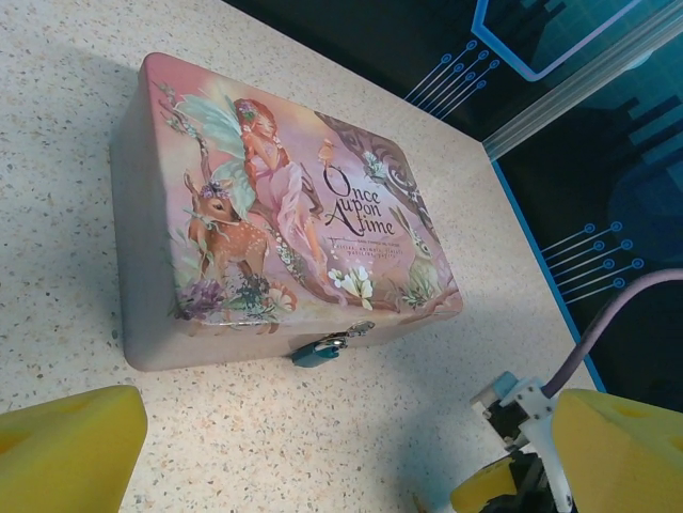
The gripper is, relative to the pink fairy-tale tin seen at (275, 229) in this image, on the right.
In the image, the sideways direction away from the metal hasp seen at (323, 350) for the gripper is right.
In image terms, the vertical direction the pink fairy-tale tin seen at (275, 229) must move to reach the metal hasp is down.
